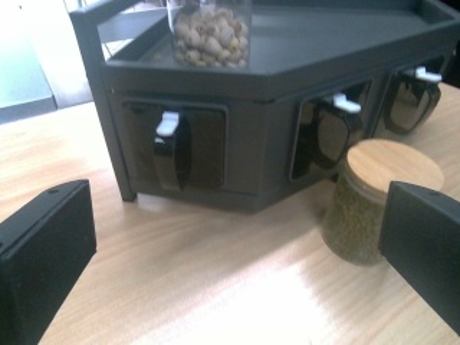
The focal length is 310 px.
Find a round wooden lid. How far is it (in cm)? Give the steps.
Position in the image: (384, 161)
Opposite edges: (348, 169), (440, 169)
Size in the image = 440 - 348 = 92 px
Real size ≈ 6.8 cm
Distance from the camera = focal length * real size / size in the image = 310 * 6.8 / 92 = 22.9 cm
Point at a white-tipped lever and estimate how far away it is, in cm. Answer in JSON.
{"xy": [166, 128], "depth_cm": 22.4}
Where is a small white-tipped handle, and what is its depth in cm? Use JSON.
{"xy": [430, 76], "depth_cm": 28.1}
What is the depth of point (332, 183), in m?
0.344
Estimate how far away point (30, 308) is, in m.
0.063
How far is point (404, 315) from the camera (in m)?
0.233
